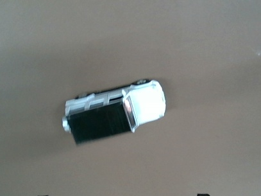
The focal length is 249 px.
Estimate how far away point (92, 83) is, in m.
0.33
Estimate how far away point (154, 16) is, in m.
0.30
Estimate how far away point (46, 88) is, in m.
0.33
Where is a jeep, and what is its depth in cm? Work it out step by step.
Pixel: (117, 112)
Endpoints: (62, 125), (165, 99)
Apparent span = sqrt((165 - 62)^2 + (125 - 99)^2) = 106 px
Physical span ≈ 13.3 cm
Depth = focal length * physical span / apparent span = 249 * 13.3 / 106 = 31.2 cm
